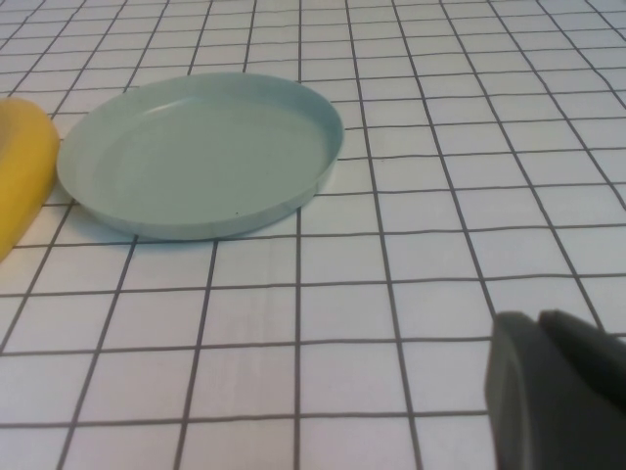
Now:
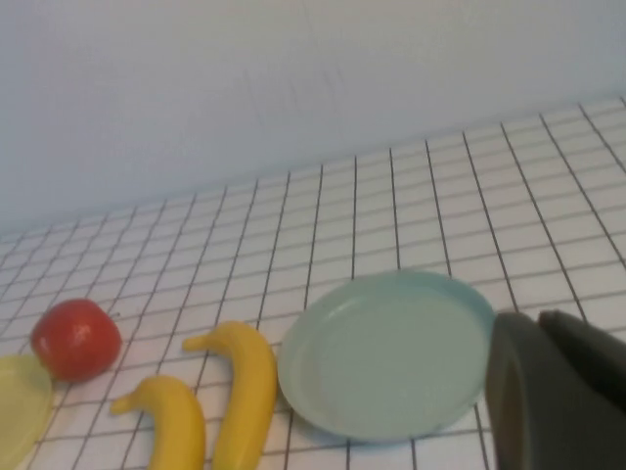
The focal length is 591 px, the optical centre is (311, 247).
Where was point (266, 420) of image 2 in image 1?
[28, 207]
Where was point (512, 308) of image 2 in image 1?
[361, 128]
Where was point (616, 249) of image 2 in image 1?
[484, 86]
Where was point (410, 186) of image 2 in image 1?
[275, 12]
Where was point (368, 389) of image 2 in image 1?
[174, 188]
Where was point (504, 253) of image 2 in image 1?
[365, 80]
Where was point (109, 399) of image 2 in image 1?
out of view
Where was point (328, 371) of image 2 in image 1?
[129, 168]
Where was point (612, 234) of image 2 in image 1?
[483, 74]
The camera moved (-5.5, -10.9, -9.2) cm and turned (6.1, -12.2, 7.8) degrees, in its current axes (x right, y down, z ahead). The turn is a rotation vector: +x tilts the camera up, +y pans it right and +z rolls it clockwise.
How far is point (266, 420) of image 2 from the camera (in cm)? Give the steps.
In image 1: (28, 207)
Lens distortion: small
With the camera's turn undone = (28, 207) rotated by (-6.1, 12.2, -7.8) degrees = (171, 298)
Shift in y = 298 - 420 = -122 px
Pixels from centre = 298 - 247 = 51 px
Depth = (focal length · move down - pixels from centre · move ahead) / shift = (591 · (-10.9) - 51 · (-9.2)) / (-122) = (-6441.9 - (-469.2)) / (-122) = -5972.7 / (-122) = 49.0 cm
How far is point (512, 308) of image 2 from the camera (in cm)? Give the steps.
In image 1: (361, 128)
Lens distortion: small
With the camera's turn undone = (361, 128) rotated by (-6.1, 12.2, -7.8) degrees = (477, 175)
Shift in y = 175 - 308 = -133 px
Pixels from centre = 175 - 247 = -72 px
Depth = (focal length · move down - pixels from centre · move ahead) / shift = (591 · (-10.9) - (-72) · (-9.2)) / (-133) = (-6441.9 - 662.4) / (-133) = -7104.3 / (-133) = 53.4 cm
